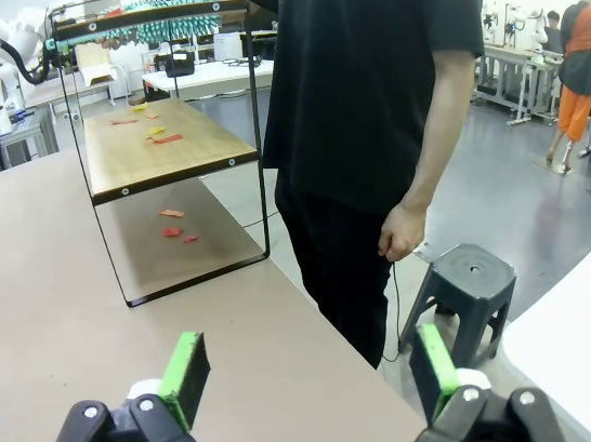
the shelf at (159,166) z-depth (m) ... 0.438
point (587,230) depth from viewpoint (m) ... 1.977
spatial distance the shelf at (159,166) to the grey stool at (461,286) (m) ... 0.957
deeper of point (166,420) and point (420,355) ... point (420,355)
